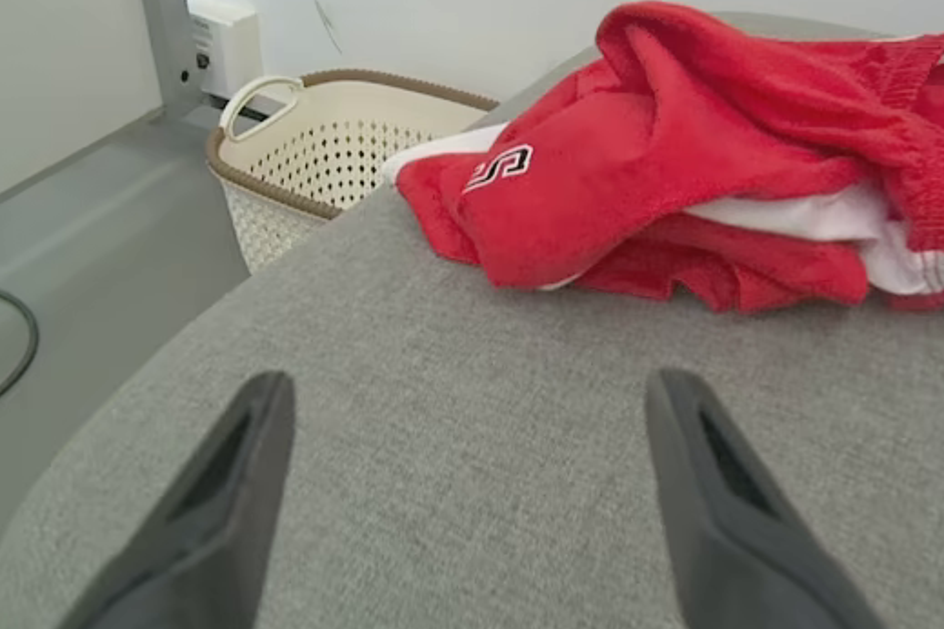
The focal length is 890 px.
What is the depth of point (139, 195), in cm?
95.7
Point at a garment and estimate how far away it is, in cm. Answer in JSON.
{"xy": [750, 157], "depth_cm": 22.1}
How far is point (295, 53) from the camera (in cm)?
88.6
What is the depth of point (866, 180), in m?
0.235
